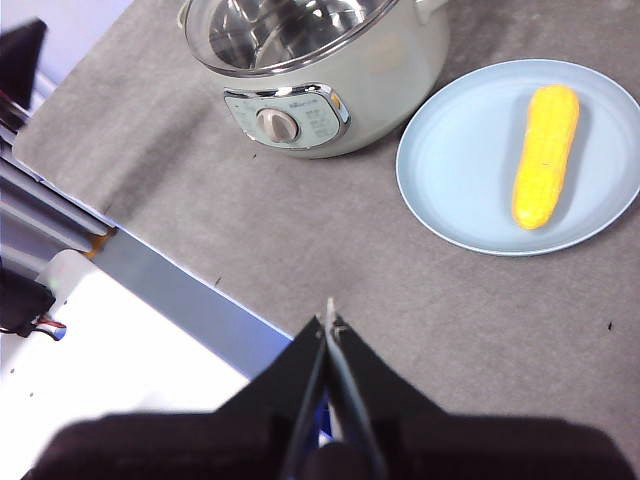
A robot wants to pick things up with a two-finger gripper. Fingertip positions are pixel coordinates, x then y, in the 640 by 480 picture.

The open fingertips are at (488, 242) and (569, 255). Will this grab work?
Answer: No

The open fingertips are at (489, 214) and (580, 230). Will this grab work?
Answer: No

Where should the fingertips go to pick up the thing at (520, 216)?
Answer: [[508, 164], [581, 167]]

